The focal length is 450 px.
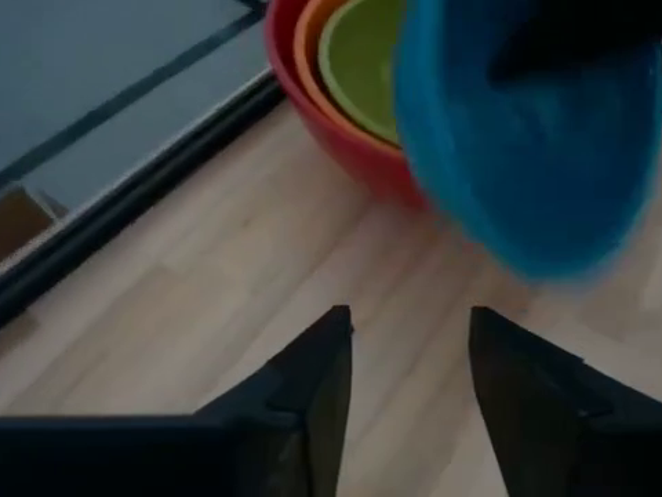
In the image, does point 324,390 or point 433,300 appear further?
point 433,300

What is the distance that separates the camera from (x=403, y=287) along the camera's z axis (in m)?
0.321

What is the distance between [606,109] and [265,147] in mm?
265

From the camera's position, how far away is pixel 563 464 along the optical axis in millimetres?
62

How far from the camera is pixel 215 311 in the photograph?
312mm

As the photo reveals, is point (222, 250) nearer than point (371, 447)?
No

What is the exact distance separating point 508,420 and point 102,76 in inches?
73.04

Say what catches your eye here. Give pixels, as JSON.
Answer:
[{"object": "blue bowl", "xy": [527, 152]}]

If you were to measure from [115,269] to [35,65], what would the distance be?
1699 millimetres

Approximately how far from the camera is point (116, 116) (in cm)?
153.2

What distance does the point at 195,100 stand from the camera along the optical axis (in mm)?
1578

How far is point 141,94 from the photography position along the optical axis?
1.587m

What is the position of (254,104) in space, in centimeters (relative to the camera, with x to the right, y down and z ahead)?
(-6.4, -12.3, 39.0)

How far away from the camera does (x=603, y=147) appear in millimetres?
195

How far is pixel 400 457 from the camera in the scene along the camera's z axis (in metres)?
0.264

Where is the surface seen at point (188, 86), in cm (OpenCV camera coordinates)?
(-49.2, -56.5, 161.4)

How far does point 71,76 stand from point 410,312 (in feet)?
5.679

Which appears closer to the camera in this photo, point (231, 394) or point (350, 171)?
point (231, 394)
